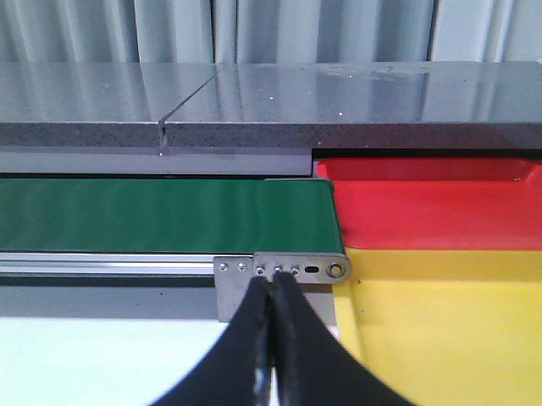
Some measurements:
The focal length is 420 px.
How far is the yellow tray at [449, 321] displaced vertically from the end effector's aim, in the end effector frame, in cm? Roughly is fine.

down 16

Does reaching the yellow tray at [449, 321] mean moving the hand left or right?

right

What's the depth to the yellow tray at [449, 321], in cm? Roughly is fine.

36

